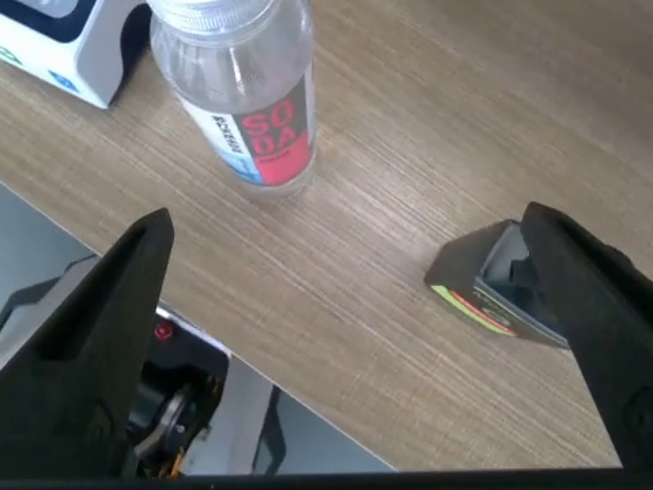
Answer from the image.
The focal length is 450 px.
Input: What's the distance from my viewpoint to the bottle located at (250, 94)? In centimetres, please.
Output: Maybe 14.3 cm.
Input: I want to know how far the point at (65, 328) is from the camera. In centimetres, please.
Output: Close to 8.0 cm.
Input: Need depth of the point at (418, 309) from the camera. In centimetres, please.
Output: Depth: 30.0 cm.
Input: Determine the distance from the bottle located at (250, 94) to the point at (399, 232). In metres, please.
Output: Around 0.182 m, point to point.
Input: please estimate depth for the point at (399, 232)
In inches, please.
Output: Approximately 12.0 in.
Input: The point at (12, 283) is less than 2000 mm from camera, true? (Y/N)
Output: Y
